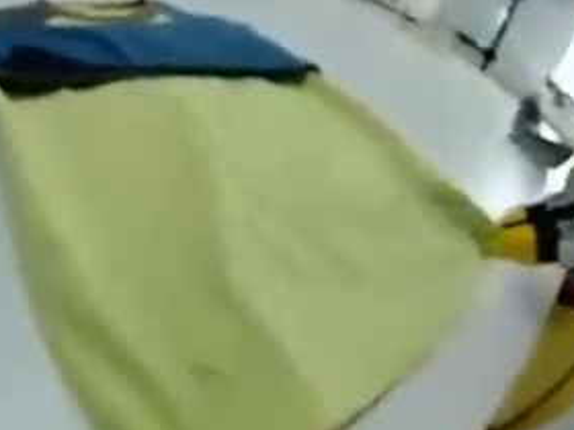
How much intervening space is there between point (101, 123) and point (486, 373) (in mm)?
270

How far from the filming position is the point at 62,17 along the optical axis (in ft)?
1.134

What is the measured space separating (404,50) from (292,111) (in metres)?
0.752

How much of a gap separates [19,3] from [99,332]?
409 mm

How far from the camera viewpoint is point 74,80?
0.253 meters

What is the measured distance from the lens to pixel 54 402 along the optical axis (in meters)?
0.116

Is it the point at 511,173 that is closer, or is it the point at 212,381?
the point at 212,381

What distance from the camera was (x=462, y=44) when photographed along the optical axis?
6.685 ft

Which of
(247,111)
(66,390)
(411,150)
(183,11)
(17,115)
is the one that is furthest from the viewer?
(183,11)

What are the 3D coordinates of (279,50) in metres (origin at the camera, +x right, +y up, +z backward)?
(0.001, 0.173, -0.442)

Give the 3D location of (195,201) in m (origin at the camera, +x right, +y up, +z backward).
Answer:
(-0.045, 0.007, -0.212)

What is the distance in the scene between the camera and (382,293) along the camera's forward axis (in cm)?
23.1

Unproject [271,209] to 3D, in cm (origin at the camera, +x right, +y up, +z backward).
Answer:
(-0.8, 0.3, -23.6)

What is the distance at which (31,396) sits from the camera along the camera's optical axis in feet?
0.371

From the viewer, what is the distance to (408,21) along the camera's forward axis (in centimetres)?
172.6

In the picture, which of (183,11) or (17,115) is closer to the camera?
(17,115)

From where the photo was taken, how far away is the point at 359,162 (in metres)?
0.338

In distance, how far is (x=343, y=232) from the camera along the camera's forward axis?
0.829ft

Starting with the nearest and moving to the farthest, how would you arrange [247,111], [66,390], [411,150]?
1. [66,390]
2. [247,111]
3. [411,150]

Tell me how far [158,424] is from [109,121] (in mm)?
180

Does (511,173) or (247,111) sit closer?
(247,111)

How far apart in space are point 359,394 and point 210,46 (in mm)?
334

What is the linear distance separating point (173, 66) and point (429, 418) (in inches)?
11.53
